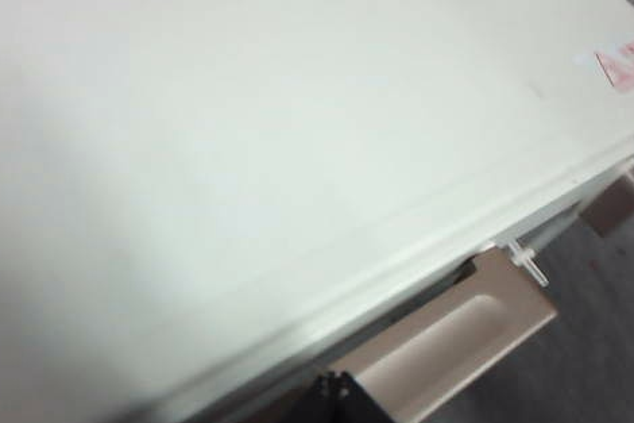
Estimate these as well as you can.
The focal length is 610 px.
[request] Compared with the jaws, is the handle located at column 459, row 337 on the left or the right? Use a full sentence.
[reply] To grasp the handle located at column 459, row 337, the jaws have to slide right.
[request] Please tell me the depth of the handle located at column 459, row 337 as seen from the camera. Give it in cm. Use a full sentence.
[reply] The distance between the camera and the handle located at column 459, row 337 comes out to 15.5 centimeters.
